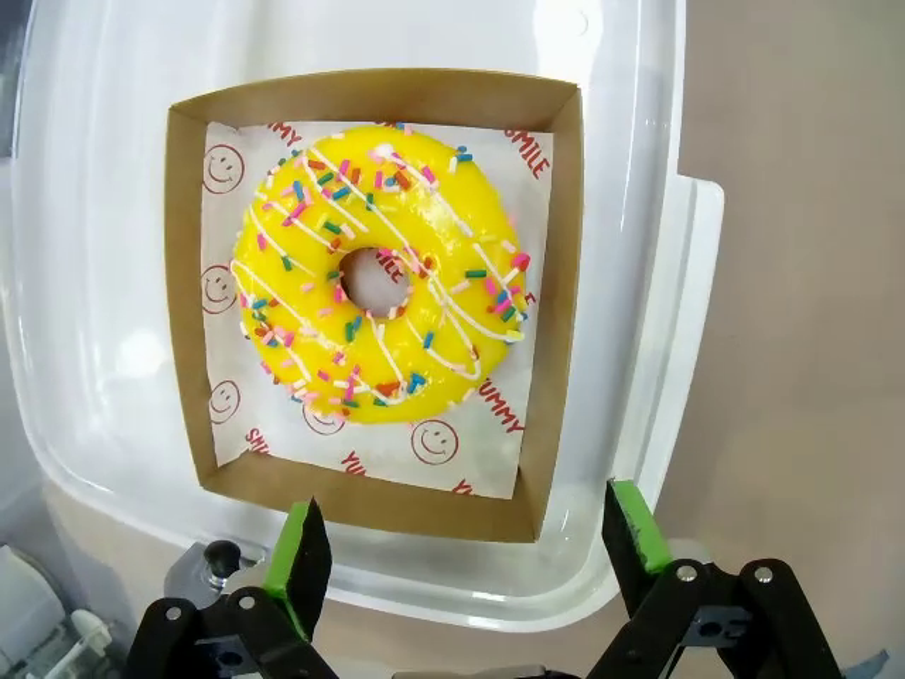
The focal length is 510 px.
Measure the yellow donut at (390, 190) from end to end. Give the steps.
Physical size ≈ 8.8 cm
Endpoints: (314, 145), (440, 410)
Apparent size = √((440 - 314)² + (410 - 145)²) = 293 px
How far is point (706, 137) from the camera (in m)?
0.15
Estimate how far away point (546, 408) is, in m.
0.16
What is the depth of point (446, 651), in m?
0.23
